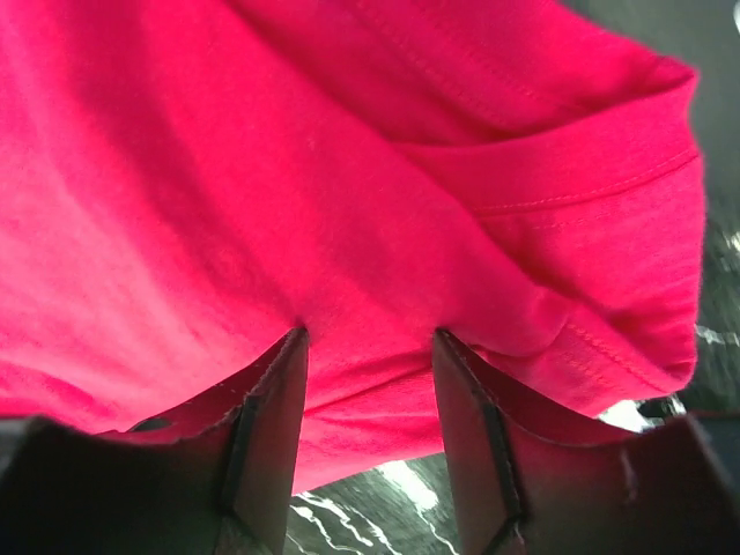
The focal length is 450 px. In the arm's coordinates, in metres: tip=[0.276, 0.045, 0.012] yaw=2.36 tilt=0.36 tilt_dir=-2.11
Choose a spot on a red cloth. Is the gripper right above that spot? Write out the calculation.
Red cloth: at (378, 172)
Where the gripper would land: (369, 341)
Offset right in the image: about 0.004 m
Offset up in the image: about 0.056 m
Image right, in the arm's axes = (cos(yaw), sin(yaw)) = (cos(2.36), sin(2.36)) = (-0.710, 0.704)
Image up, in the arm's axes = (-sin(yaw), cos(yaw)) = (-0.704, -0.710)
Move = offset right * image right + offset up * image up = 0.004 * (-0.710, 0.704) + 0.056 * (-0.704, -0.710) = (-0.042, -0.037) m
Goal = tip + move = (0.276, 0.045) + (-0.042, -0.037) = (0.234, 0.008) m
Distance to move = sqrt((-0.042)^2 + (-0.037)^2) = 0.056 m
Lined up (within 0.02 m)? 0.056 >= 0.02, so no
